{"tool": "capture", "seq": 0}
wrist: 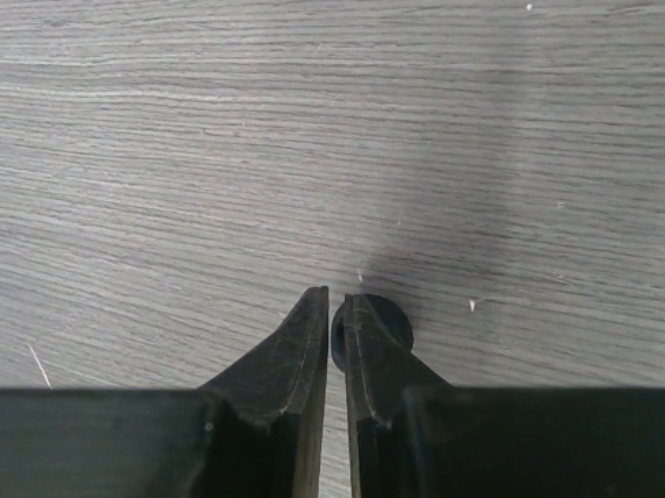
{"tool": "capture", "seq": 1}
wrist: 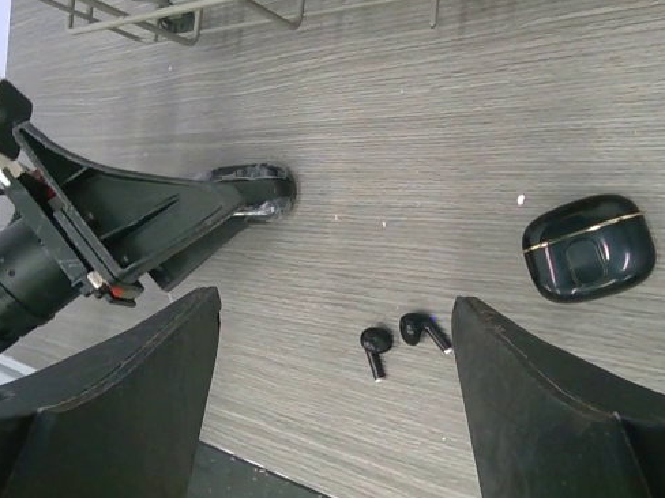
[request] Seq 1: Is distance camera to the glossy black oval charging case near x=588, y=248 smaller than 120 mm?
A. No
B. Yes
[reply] A. No
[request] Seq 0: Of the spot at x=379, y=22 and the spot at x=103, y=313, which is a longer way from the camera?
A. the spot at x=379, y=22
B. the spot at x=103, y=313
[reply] B. the spot at x=103, y=313
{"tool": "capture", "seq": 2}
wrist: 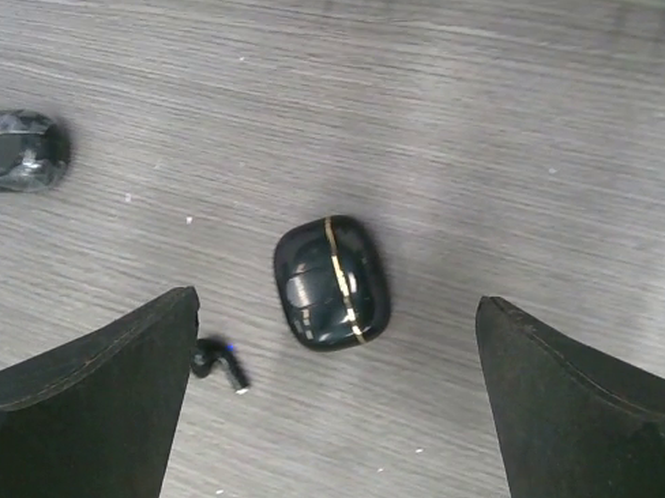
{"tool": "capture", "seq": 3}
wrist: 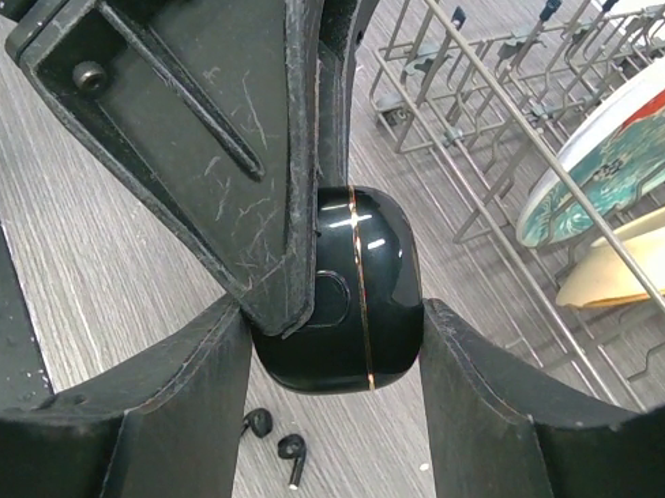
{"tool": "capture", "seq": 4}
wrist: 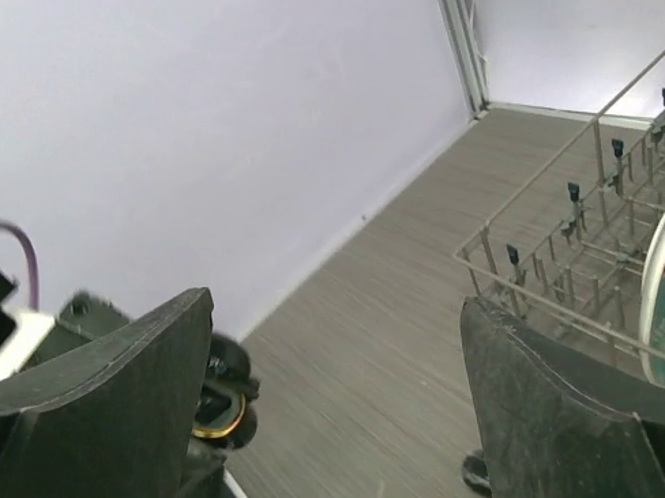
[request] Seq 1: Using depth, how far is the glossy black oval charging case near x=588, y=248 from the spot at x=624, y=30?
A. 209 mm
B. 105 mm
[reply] B. 105 mm
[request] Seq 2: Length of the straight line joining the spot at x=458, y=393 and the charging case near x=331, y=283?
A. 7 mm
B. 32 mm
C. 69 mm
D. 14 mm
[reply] C. 69 mm
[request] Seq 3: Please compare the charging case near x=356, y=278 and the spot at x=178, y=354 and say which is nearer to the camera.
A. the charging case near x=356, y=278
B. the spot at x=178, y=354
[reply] B. the spot at x=178, y=354
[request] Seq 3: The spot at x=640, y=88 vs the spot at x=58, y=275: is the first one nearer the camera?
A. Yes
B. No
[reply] A. Yes
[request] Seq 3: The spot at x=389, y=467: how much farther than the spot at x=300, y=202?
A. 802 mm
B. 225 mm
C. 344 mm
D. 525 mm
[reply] B. 225 mm
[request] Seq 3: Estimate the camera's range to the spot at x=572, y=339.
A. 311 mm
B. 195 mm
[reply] A. 311 mm
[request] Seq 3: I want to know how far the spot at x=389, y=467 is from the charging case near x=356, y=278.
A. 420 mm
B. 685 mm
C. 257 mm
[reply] C. 257 mm
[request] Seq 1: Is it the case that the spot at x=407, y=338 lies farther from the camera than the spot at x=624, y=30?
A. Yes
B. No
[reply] A. Yes
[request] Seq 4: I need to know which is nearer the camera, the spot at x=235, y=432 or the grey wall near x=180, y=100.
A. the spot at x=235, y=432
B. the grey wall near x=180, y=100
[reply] A. the spot at x=235, y=432
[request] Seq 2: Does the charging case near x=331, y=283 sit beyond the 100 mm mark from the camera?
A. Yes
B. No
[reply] A. Yes
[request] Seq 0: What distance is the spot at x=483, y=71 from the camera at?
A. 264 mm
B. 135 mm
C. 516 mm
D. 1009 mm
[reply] B. 135 mm
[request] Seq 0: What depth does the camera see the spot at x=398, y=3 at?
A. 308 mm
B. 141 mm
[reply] B. 141 mm
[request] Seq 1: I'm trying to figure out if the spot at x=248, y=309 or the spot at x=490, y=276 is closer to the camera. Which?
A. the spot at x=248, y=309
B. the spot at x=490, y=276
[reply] B. the spot at x=490, y=276
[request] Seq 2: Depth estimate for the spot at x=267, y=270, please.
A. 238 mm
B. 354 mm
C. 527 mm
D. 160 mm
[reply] A. 238 mm
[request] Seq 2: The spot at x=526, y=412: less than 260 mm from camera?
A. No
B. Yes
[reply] B. Yes
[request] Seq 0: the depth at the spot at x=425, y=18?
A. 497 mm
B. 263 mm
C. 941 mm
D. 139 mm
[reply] D. 139 mm
